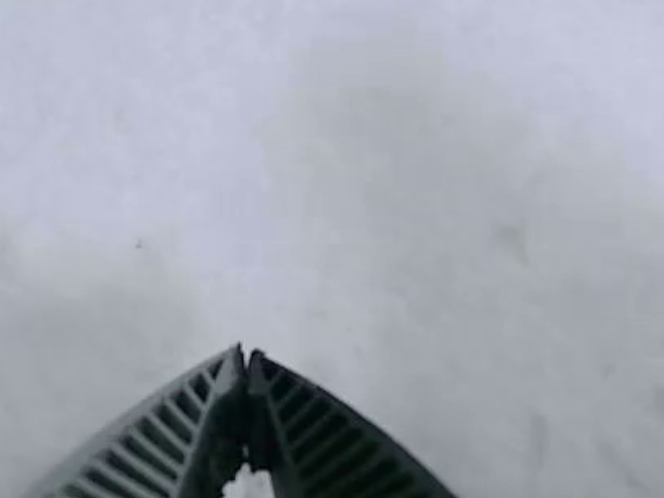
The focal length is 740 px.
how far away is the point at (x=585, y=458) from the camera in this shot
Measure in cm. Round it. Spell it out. fifteen centimetres
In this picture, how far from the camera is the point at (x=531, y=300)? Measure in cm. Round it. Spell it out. sixteen centimetres
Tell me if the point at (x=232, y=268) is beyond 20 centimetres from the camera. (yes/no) no
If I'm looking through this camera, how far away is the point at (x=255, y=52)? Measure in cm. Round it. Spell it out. sixteen centimetres
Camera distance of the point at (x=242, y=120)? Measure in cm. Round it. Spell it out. fifteen centimetres
